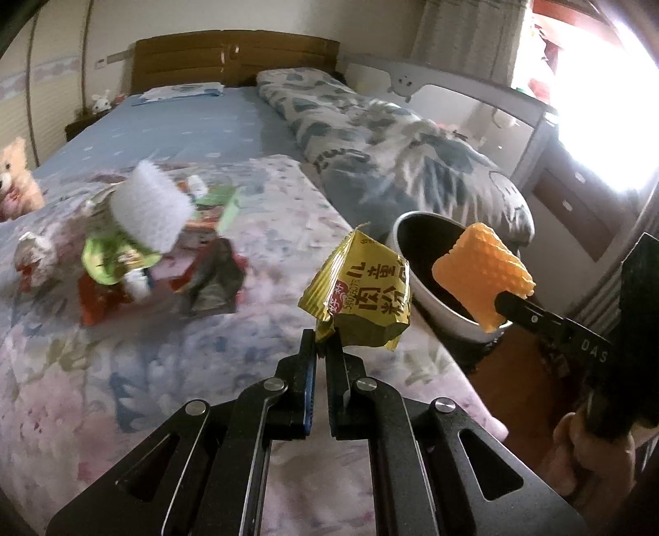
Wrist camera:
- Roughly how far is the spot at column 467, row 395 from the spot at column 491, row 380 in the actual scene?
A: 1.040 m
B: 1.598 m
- A
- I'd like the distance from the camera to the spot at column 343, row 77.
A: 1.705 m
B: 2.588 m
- A
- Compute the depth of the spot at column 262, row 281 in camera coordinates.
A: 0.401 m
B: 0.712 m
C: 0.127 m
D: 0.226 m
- D
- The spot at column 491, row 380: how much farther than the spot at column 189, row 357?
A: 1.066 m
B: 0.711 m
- B
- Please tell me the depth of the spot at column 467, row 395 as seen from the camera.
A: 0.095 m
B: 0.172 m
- B
